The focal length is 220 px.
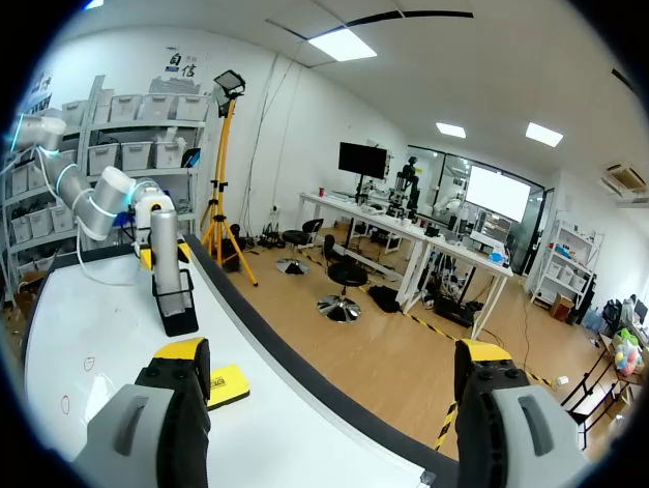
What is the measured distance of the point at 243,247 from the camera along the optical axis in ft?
7.867

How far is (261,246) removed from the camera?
2779mm

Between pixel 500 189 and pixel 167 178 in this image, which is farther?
pixel 167 178

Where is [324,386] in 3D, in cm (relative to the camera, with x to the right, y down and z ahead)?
(-0.2, 23.3, 30.2)

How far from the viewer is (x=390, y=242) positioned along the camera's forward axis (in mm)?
3565

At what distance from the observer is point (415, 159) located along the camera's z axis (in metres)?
3.677

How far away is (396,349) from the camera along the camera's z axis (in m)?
1.412

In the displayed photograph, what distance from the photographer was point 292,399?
0.864 feet

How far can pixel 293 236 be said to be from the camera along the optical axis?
217.2cm

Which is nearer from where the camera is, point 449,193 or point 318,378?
point 318,378

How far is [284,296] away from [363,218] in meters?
1.012

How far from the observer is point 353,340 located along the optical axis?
146.8cm

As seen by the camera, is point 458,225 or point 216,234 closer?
point 216,234

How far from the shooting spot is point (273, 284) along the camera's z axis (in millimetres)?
2010

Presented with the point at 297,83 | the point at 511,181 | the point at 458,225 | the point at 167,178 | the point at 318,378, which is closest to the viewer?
the point at 318,378

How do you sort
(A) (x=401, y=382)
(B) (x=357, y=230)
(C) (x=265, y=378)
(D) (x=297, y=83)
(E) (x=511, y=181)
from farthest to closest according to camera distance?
1. (B) (x=357, y=230)
2. (D) (x=297, y=83)
3. (E) (x=511, y=181)
4. (A) (x=401, y=382)
5. (C) (x=265, y=378)

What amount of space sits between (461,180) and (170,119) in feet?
19.121

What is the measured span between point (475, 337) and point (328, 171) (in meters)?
3.205

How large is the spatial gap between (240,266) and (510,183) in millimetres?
2746

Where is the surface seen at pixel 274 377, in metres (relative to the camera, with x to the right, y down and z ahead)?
(-0.081, 0.213, 0.296)

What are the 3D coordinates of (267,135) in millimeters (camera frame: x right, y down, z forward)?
(-753, -1420, 2539)

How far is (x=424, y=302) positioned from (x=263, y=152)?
2.653m

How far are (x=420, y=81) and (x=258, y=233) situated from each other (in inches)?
127.80
